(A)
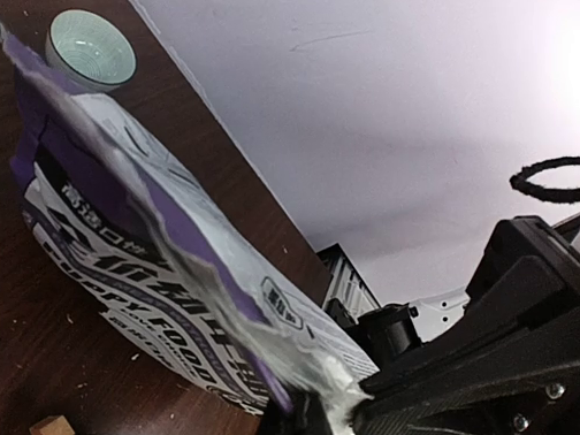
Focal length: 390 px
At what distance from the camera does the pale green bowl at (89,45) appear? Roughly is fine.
Approximately 376 millimeters
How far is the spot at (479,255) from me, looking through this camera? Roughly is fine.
Approximately 647 millimeters
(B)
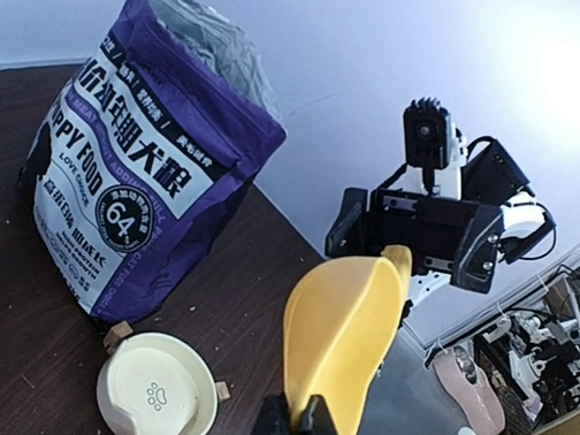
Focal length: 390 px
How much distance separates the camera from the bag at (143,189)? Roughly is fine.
Approximately 314 millimeters
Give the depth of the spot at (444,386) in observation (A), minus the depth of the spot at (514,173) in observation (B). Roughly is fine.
-229 millimeters
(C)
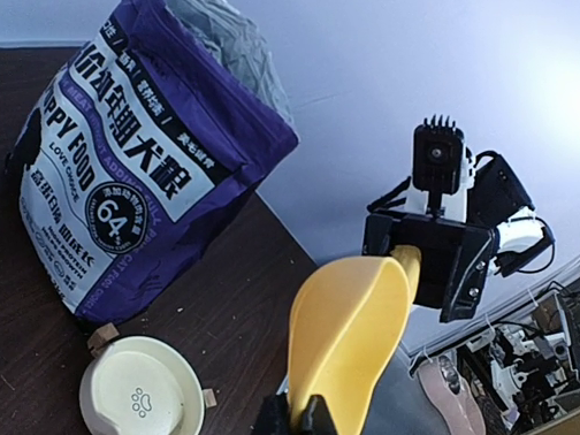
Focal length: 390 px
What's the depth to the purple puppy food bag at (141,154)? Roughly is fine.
Approximately 279 millimeters
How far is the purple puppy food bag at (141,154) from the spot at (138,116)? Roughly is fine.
Approximately 29 millimeters
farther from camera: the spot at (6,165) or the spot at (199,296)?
The spot at (199,296)
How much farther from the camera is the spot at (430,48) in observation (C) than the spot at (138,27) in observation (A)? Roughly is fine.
137 millimeters
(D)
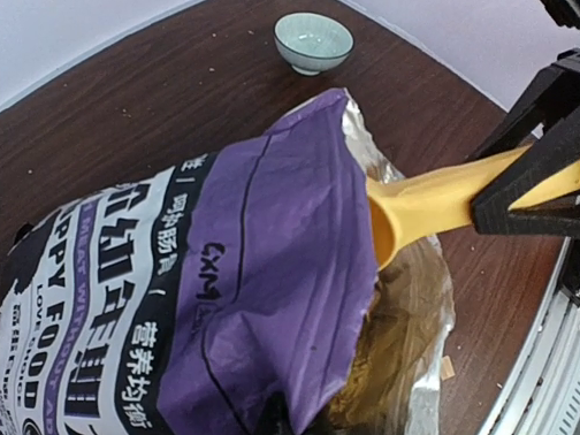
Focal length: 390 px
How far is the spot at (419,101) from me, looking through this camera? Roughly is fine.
Approximately 546 millimeters
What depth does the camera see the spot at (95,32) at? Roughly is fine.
Approximately 505 millimeters
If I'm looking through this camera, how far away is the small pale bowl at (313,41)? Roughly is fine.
Approximately 528 millimeters
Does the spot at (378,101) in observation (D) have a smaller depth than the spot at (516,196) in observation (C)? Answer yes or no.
No
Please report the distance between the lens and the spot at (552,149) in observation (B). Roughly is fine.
Approximately 644 millimeters
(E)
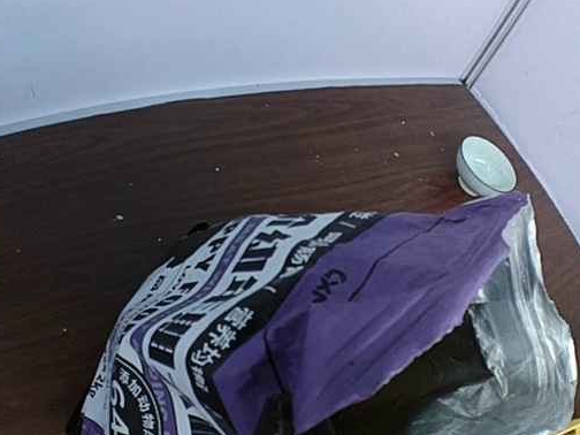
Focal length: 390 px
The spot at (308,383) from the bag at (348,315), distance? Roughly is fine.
Approximately 19 millimeters
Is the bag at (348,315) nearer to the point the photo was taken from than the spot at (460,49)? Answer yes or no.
Yes
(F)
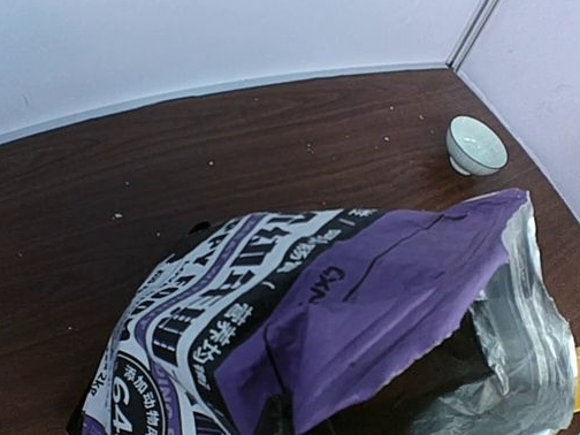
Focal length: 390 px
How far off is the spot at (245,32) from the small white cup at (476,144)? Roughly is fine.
Approximately 416 millimeters
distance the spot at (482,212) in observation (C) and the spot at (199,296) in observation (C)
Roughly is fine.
Approximately 386 millimeters
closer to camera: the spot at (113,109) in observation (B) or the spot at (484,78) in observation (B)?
The spot at (113,109) in observation (B)
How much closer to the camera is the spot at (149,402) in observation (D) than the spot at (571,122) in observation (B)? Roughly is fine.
515 millimeters
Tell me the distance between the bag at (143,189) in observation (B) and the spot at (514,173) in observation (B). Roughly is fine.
Approximately 337 millimeters
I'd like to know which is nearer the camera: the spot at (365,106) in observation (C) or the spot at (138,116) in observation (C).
The spot at (138,116) in observation (C)
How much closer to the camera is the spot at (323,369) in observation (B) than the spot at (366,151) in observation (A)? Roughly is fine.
523 millimeters
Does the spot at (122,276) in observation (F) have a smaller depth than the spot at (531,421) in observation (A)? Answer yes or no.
No
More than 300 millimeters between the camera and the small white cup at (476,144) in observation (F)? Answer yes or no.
Yes
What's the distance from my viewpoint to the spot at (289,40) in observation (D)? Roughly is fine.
Approximately 512 millimeters
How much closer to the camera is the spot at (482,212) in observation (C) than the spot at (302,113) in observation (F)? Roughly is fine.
253 millimeters
